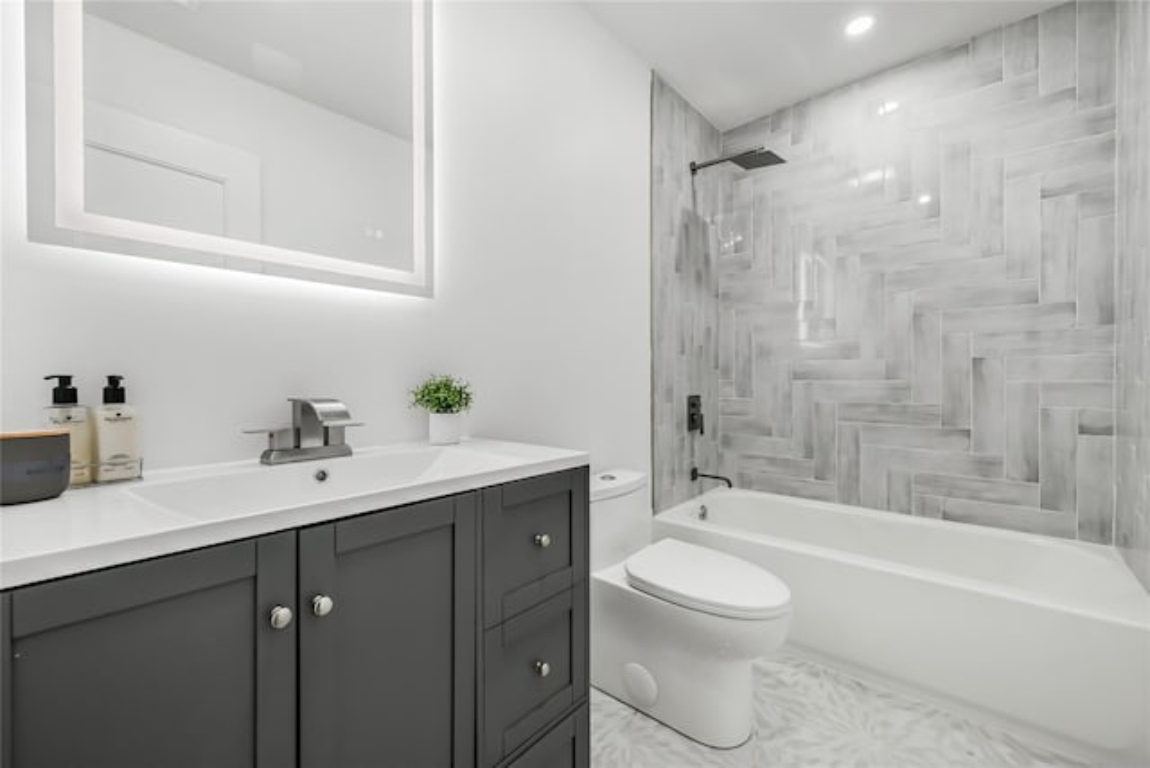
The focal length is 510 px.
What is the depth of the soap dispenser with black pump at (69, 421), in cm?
88.1
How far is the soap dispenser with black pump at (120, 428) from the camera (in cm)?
92.1
